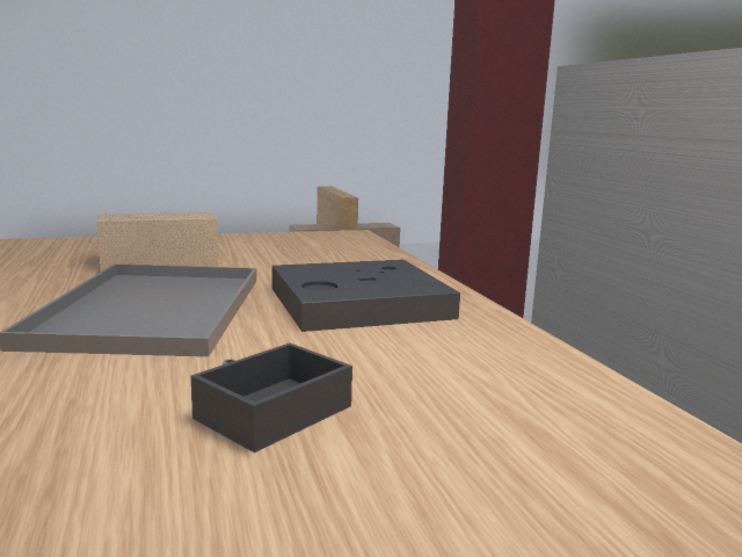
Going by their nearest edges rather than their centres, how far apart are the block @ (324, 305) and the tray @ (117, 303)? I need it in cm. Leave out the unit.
2.3

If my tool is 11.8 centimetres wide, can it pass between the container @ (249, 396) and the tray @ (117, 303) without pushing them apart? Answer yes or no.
No

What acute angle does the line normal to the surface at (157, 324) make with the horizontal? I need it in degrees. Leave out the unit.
90

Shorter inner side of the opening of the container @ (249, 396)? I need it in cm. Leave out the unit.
5.5

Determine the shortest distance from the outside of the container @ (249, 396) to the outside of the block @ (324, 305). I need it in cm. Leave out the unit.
10.9

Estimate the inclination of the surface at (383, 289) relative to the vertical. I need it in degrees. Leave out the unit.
90

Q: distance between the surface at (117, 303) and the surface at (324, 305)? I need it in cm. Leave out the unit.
22.0

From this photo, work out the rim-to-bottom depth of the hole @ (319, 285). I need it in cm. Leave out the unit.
0.4

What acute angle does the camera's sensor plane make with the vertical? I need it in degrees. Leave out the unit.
15

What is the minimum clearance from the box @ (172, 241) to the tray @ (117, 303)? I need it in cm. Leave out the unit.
1.9

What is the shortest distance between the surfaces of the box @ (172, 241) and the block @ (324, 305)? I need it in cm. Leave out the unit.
12.4

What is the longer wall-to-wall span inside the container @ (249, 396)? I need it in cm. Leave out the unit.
7.8

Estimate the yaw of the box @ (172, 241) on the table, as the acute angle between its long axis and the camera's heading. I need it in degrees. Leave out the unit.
69

